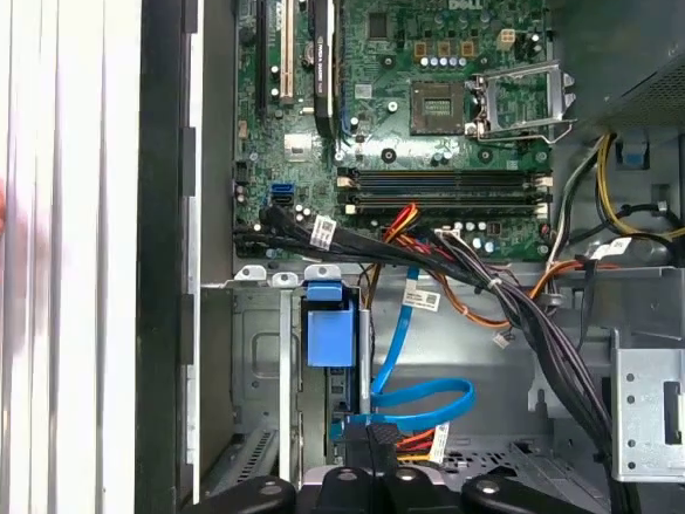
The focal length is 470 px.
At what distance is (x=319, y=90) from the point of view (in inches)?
11.64

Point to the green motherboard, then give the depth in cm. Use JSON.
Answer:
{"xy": [435, 86], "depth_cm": 36.4}

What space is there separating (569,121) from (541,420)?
0.753ft

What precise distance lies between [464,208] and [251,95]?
0.612 ft

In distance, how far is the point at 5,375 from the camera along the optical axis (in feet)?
1.24

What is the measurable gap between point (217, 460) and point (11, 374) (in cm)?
21.4

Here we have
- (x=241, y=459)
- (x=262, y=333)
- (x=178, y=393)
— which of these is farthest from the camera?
(x=262, y=333)

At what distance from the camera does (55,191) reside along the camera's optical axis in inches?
15.14

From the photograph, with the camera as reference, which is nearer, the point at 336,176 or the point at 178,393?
the point at 178,393

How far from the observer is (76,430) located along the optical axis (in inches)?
14.70

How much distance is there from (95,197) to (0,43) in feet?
0.52

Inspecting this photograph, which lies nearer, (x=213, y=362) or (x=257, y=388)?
(x=213, y=362)

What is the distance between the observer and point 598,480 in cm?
28.9

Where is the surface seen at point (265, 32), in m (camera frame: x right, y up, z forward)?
(-0.060, 0.174, 0.361)

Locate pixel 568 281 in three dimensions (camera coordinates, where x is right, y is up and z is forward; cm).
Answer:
(15.7, -1.7, 32.3)

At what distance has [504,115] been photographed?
36.2cm

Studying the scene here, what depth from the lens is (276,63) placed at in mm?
361

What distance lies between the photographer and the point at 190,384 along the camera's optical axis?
20.6cm
